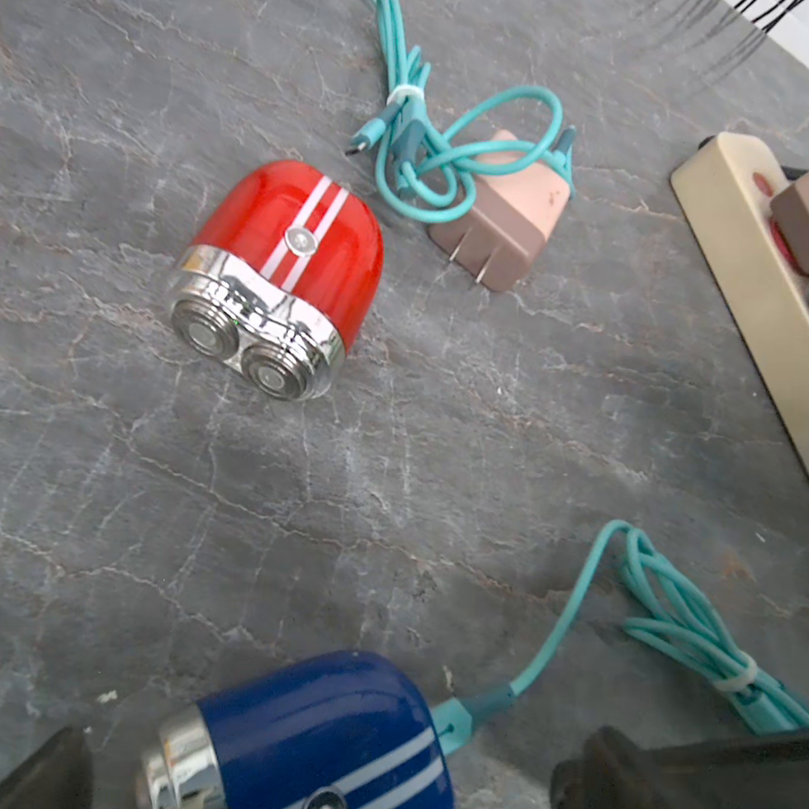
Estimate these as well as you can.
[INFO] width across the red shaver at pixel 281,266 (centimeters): 5.3
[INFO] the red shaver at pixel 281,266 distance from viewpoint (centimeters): 15.9
